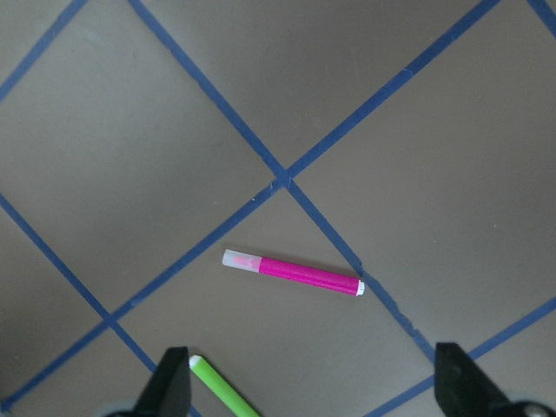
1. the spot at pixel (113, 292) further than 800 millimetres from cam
no
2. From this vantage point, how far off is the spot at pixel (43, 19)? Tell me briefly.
About 366 millimetres from the camera.
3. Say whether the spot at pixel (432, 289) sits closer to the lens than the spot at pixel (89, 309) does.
yes
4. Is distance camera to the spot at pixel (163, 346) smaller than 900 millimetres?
yes
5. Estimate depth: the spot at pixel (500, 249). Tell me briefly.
Around 349 millimetres.
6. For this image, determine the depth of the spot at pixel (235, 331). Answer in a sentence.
Its depth is about 404 millimetres.
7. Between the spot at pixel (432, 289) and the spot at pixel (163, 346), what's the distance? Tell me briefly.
~273 millimetres
